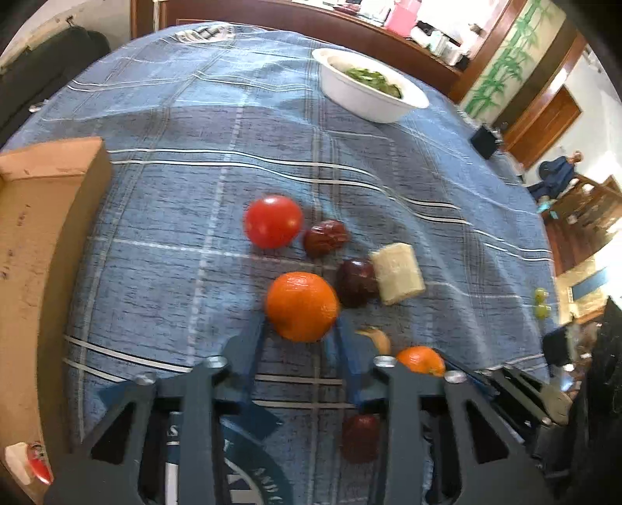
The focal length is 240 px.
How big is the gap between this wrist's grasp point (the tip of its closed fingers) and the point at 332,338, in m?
0.024

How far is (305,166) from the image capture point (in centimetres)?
18.0

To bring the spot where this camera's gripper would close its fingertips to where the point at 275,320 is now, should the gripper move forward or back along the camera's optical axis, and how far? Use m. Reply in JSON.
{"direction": "back", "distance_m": 0.022}

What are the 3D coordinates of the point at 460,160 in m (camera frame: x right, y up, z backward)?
(0.245, 0.143, -0.282)

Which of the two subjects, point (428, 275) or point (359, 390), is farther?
point (428, 275)

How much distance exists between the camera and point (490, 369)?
13.6 cm

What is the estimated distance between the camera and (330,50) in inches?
8.97

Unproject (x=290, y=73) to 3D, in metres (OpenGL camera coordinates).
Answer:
(-0.012, 0.250, -0.262)

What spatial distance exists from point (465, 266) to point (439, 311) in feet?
0.235

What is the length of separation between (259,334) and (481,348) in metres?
0.175

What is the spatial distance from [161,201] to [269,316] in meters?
0.109

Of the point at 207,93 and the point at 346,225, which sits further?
the point at 207,93

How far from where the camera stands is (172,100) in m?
0.182

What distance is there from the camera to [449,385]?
59mm

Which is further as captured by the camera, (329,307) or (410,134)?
(410,134)

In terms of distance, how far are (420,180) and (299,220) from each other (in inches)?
5.66

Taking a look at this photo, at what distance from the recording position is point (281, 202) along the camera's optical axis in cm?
13.3

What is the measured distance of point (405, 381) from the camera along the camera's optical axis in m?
0.065

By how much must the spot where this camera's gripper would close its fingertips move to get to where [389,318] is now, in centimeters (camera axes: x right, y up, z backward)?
(5.9, -0.7, -1.4)

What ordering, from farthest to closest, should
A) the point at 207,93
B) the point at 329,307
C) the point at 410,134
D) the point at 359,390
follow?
the point at 410,134, the point at 207,93, the point at 329,307, the point at 359,390

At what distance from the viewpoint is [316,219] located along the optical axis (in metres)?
0.161

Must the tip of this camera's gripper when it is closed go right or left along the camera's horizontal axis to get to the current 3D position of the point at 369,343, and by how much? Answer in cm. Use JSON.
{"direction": "right", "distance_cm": 2.9}

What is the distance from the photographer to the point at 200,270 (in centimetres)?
13.1

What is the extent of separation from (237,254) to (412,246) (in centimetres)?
12.3

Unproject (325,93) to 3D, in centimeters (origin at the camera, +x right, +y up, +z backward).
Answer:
(3.2, 19.1, -23.6)

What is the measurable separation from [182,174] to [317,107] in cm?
16.0

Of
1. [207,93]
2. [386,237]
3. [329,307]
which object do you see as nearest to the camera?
[329,307]
